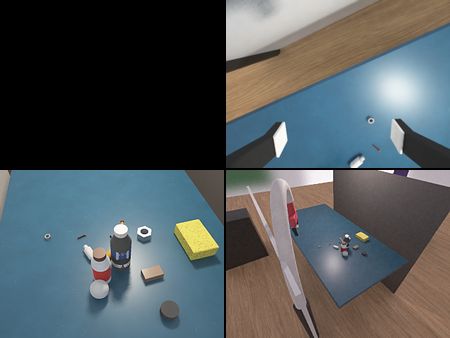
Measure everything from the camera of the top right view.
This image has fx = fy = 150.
Q: If I'm looking through this camera, how far away is the surface at 441,14? Round it.
A: 98 cm
Q: Find the distance between the plug seen at 357,161 and the camera. Round it.
A: 44 cm
Q: Give the depth of the nut seen at 371,121 relative to the camera. Round it.
A: 42 cm
Q: Quick one: depth of the surface at 248,115? Round it.
A: 40 cm
